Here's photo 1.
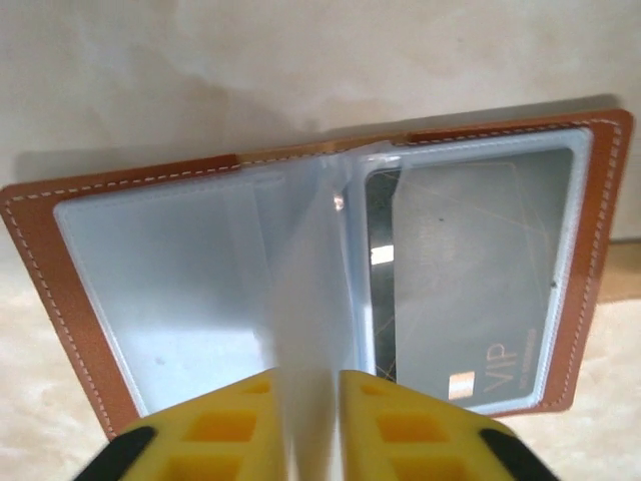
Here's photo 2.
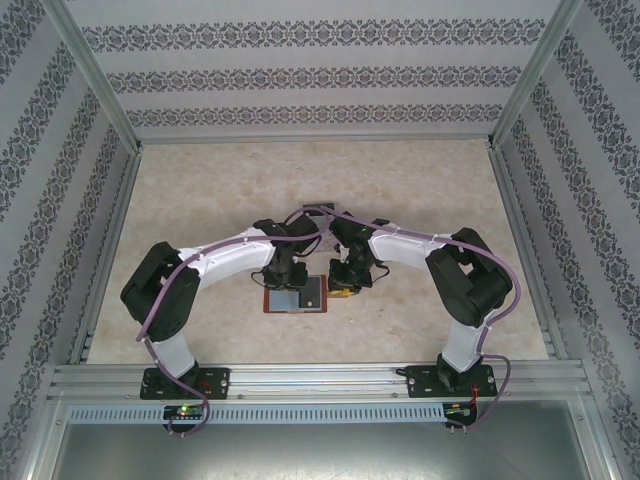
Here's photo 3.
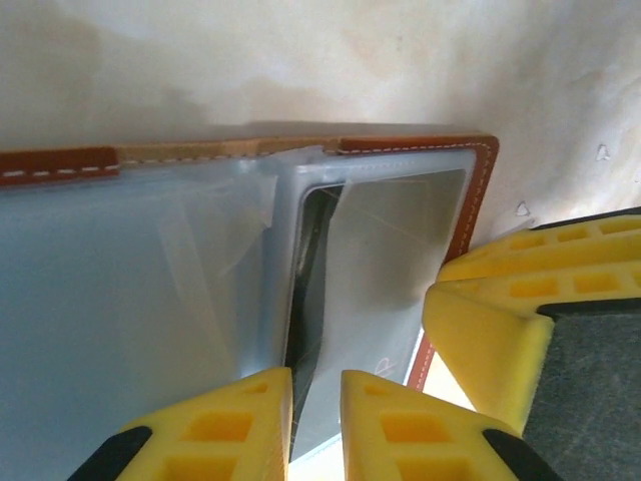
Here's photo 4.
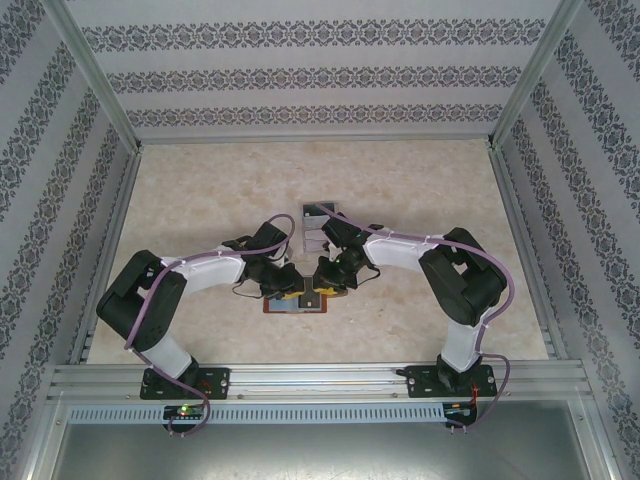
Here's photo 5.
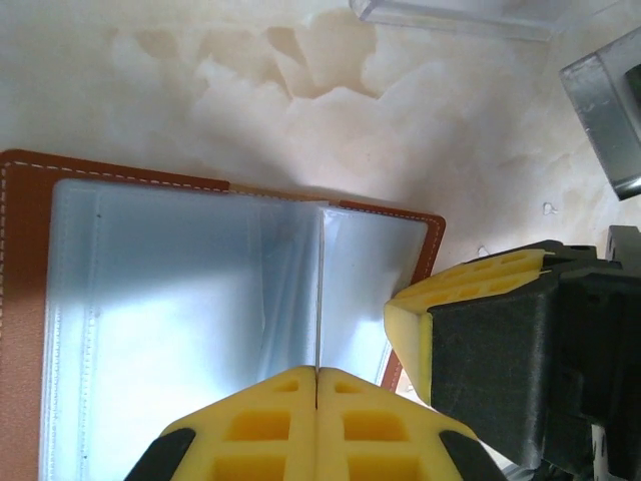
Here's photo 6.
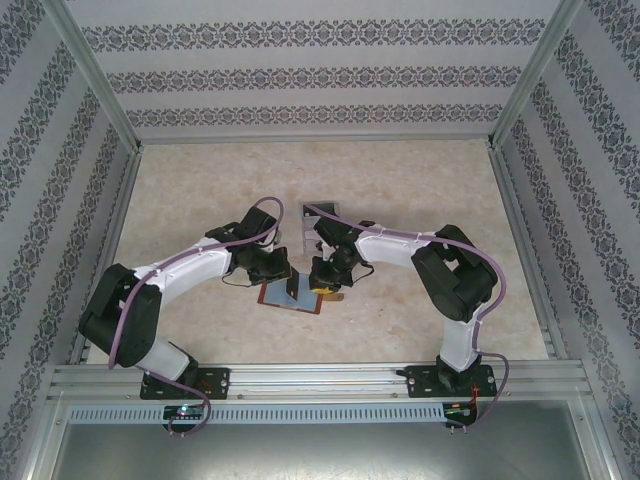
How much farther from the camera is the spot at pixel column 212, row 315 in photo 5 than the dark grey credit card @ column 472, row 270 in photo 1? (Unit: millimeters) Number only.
27
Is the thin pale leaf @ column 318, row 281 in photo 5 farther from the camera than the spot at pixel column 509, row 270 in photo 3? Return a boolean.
True
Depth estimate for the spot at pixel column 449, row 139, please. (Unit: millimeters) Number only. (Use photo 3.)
102
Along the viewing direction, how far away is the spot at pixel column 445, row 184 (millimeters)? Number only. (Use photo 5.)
172
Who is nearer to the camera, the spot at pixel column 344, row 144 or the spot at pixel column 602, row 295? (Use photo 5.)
spot at pixel column 602, row 295
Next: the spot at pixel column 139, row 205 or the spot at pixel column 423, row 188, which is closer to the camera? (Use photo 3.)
spot at pixel column 139, row 205
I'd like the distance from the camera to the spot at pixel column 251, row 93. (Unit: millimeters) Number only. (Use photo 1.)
95
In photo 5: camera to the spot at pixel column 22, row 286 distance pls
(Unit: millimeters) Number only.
105
